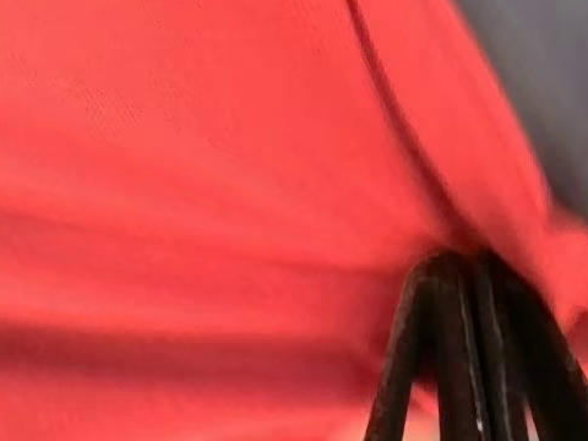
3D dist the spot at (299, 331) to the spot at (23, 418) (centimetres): 4.8
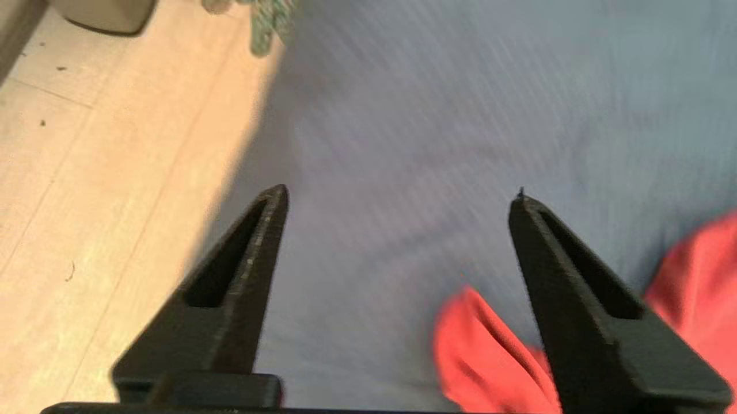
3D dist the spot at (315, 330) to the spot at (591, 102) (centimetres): 19.2
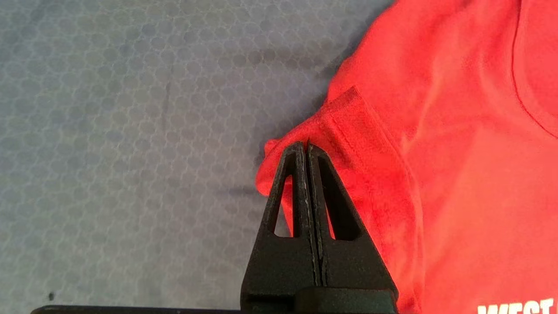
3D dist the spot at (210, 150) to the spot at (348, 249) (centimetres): 8.8
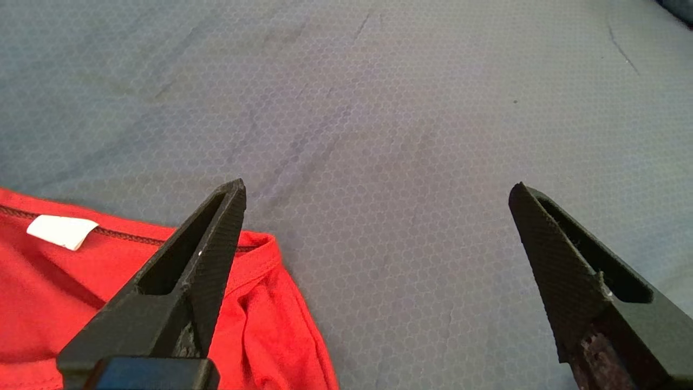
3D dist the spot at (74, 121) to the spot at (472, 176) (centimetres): 28.7
